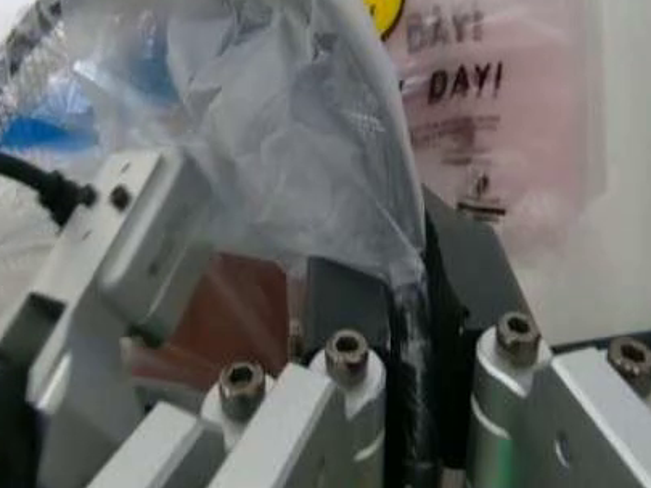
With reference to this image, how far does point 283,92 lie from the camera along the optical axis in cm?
12.2

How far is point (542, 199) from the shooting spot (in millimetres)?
345

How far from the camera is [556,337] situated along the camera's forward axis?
1.655 ft

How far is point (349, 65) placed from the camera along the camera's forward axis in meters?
0.11

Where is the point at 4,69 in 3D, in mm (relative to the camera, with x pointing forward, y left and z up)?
(184, 114, 47)

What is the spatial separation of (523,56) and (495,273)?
0.25 meters

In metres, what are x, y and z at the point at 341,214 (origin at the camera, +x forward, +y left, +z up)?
(0.110, -0.003, 0.005)

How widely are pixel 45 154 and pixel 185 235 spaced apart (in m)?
0.08

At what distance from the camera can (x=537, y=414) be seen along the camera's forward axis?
0.08 m

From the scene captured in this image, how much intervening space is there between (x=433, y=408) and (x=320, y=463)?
0.04 m

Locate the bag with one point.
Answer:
(240, 98)

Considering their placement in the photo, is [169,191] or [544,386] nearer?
[544,386]

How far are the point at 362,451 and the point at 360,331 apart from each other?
0.62 inches

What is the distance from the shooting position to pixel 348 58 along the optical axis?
0.369 feet

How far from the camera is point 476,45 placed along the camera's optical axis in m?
0.33

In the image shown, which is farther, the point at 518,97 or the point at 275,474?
the point at 518,97

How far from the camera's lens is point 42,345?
0.14 metres

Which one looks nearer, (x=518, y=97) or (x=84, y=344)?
(x=84, y=344)
